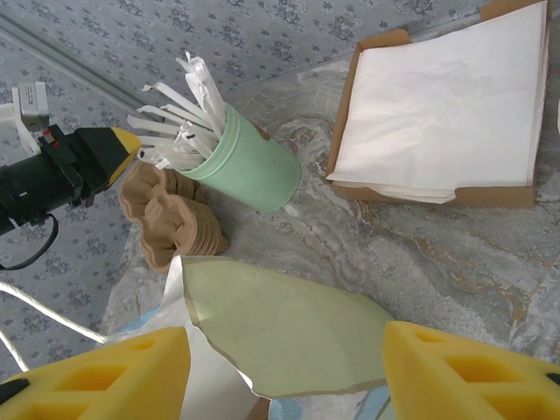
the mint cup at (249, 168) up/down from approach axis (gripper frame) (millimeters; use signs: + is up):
-67
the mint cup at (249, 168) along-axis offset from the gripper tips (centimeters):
35.2
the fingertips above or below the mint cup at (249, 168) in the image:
below
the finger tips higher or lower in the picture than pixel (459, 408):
higher
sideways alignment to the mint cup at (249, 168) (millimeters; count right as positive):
-40
